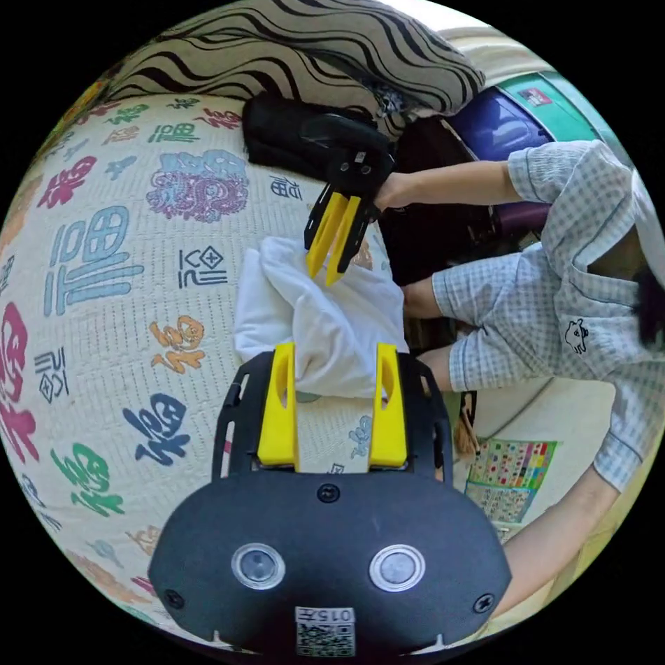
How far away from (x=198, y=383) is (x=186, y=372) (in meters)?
0.012

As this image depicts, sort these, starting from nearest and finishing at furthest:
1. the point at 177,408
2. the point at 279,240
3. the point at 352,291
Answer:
the point at 177,408, the point at 279,240, the point at 352,291

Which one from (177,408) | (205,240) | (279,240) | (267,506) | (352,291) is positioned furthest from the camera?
(352,291)

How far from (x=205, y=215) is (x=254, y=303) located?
10.3 centimetres

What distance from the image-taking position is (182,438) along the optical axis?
101 mm

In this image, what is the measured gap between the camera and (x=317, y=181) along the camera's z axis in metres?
0.251

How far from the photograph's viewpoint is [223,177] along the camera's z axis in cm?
15.7

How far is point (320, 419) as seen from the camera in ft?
0.597

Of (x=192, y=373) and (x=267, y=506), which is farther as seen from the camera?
(x=192, y=373)

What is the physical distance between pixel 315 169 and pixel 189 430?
0.356m

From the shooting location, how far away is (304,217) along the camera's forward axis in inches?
8.64

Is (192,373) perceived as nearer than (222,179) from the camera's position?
Yes

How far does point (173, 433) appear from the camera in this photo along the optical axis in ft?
0.321

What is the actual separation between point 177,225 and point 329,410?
228mm

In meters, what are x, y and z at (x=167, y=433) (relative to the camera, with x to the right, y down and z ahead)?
(-0.114, 0.068, 0.095)

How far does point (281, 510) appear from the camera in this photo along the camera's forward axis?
0.128ft

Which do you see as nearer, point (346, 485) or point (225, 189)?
point (346, 485)

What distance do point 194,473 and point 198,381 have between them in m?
0.071

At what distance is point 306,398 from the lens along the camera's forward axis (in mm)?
176

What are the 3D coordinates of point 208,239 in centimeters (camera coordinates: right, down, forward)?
(-11.0, -8.3, 14.2)

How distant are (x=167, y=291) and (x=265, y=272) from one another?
83 mm

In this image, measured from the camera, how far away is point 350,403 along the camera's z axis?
0.211m

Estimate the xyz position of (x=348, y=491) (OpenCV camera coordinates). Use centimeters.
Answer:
(0.5, 4.5, 4.4)
